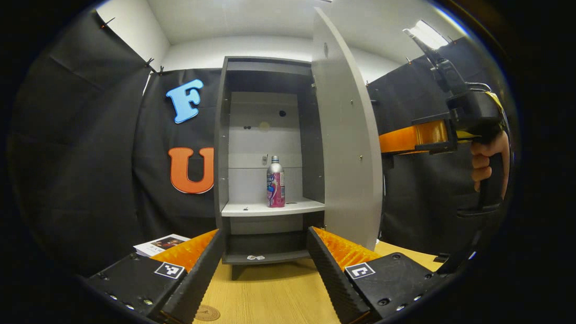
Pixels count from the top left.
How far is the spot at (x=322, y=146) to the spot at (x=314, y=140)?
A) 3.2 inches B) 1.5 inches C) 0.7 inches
A) 3.2 inches
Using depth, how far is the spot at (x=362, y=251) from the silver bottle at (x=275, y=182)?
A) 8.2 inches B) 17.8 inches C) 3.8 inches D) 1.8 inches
B) 17.8 inches
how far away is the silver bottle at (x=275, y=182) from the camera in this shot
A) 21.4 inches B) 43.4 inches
A) 21.4 inches
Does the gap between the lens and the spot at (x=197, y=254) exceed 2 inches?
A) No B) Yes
B) Yes
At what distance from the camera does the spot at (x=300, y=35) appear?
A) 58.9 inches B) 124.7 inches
A) 58.9 inches
